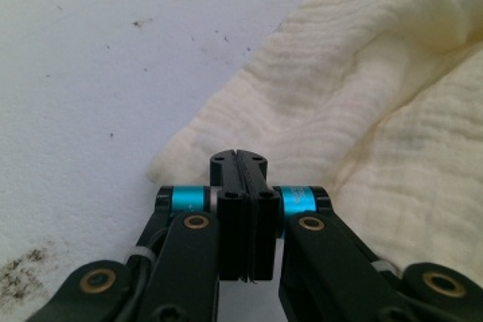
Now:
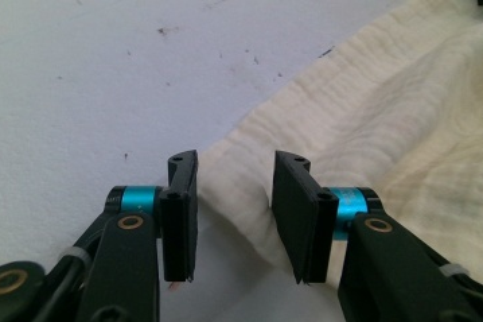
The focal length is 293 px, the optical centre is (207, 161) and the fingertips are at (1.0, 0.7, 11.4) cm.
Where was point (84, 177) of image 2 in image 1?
[76, 156]
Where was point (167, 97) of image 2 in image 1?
[145, 81]
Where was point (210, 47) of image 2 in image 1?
[182, 33]
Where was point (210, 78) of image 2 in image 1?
[184, 60]
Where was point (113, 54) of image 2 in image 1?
[94, 49]
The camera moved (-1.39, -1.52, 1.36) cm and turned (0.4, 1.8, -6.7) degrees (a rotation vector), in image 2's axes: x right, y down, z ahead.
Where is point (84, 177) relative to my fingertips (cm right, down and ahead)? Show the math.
Same point in image 1: (76, 156)
Lens distortion: small
Without the rotation = (76, 156) rotated by (-0.4, -1.8, 6.7) degrees = (66, 142)
Parallax in y = 142 - 177 = -35 px
Pixels from centre = 142 - 161 = -19 px
Depth = (focal length * move down - pixels from centre * move ahead) / parallax = (293 * (-1.52) - (-19) * 1.36) / (-35) = (-445.36 - (-25.84)) / (-35) = -419.52 / (-35) = 12.0 cm
Right of the camera = (x - centre x) * depth / focal length = (84 - 207) * 12.0 / 293 = -5.0 cm
Down from the camera = (y - centre y) * depth / focal length = (177 - 161) * 12.0 / 293 = 0.7 cm
Offset = (right, down, depth) - fingertips = (-5.0, 0.7, 12.0) - (1.0, 0.7, 11.4) = (-6.0, 0.0, 0.6) cm
Between the fingers? no
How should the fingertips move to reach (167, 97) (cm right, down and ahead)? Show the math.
Same point in image 1: (145, 81)
Lens distortion: small
Without the rotation = (145, 81) rotated by (-0.4, -1.8, 6.7) degrees = (145, 75)
Parallax in x = 145 - 167 = -22 px
Pixels from centre = 145 - 207 = -62 px
Depth = (focal length * move right - pixels from centre * move ahead) / parallax = (293 * (-1.39) - (-62) * 1.36) / (-22) = (-407.27 - (-84.32)) / (-22) = -322.95 / (-22) = 14.7 cm
Right of the camera = (x - centre x) * depth / focal length = (167 - 207) * 14.7 / 293 = -2.0 cm
Down from the camera = (y - centre y) * depth / focal length = (97 - 161) * 14.7 / 293 = -3.2 cm
Offset = (right, down, depth) - fingertips = (-2.0, -3.2, 14.7) - (1.0, 0.7, 11.4) = (-3.0, -3.9, 3.3) cm
Between the fingers? no
